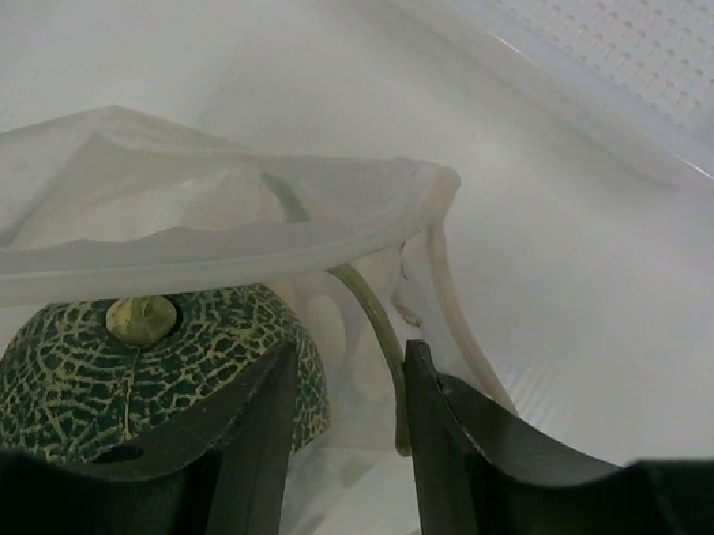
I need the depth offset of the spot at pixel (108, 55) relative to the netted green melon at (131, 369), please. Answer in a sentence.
The additional distance from the camera to the spot at pixel (108, 55), beyond the netted green melon at (131, 369), is 6.6 in.
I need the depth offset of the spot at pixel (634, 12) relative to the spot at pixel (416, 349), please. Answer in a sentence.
The additional distance from the camera to the spot at pixel (634, 12), beyond the spot at pixel (416, 349), is 6.6 in.
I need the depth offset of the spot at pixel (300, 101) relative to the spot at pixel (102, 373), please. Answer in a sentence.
The additional distance from the camera to the spot at pixel (300, 101), beyond the spot at pixel (102, 373), is 6.3 in.
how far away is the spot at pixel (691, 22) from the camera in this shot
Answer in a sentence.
In this image, the depth of the spot at pixel (691, 22) is roughly 11.7 in.
